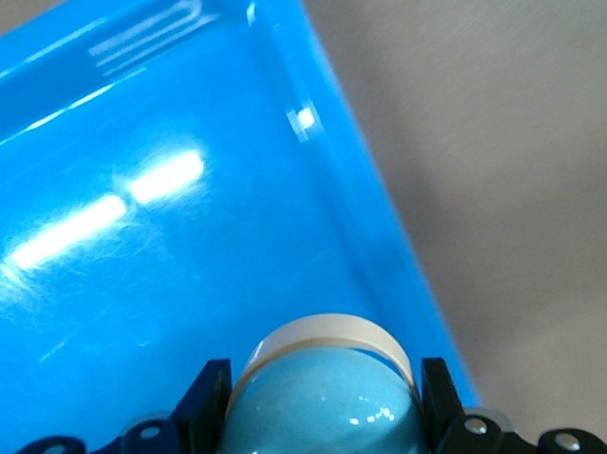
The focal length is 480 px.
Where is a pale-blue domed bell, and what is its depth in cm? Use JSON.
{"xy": [324, 416], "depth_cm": 11.4}
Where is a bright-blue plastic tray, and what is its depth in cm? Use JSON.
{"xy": [107, 203], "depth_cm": 21.7}
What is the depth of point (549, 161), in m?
0.202
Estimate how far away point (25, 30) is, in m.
0.173
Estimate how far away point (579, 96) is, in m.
0.196
